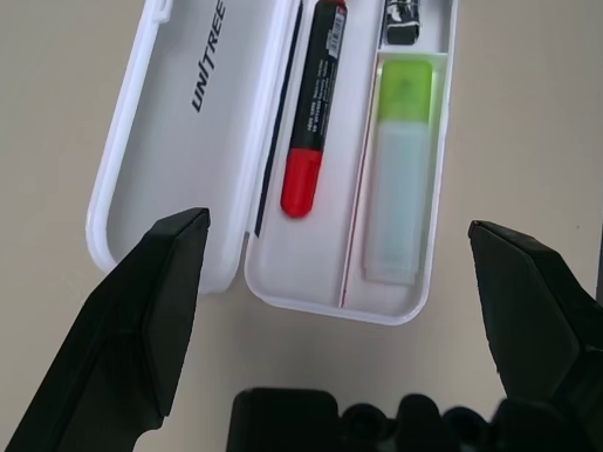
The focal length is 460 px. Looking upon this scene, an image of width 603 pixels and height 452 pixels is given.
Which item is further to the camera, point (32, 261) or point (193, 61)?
point (32, 261)

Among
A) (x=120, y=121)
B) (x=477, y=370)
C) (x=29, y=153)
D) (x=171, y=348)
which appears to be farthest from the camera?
(x=29, y=153)

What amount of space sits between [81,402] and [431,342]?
6.82 inches

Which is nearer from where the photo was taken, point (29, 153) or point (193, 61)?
point (193, 61)

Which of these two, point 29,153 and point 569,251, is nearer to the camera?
point 569,251

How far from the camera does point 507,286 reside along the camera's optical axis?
4.00 inches

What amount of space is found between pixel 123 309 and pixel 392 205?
0.540ft

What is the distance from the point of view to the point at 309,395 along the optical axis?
6.5cm

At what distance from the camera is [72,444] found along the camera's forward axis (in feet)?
0.21

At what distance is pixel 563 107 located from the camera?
0.23 m

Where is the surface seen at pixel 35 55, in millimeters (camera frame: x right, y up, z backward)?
(-169, 109, -292)

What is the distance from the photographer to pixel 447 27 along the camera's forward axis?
9.73 inches

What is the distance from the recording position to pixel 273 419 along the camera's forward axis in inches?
2.44

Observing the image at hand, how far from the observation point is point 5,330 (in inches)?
9.84

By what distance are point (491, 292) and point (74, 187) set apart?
0.772ft

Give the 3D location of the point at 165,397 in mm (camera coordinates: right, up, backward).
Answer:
(-26, -33, -91)

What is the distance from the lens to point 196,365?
22.9cm

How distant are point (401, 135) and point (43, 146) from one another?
8.14 inches

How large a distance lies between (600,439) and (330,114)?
0.20m

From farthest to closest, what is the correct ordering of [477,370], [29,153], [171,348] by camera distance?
[29,153] > [477,370] > [171,348]

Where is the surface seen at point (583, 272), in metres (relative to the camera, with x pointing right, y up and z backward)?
(0.128, -0.021, -0.207)

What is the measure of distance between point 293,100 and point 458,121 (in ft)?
0.29

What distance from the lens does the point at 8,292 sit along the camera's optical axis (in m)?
0.25
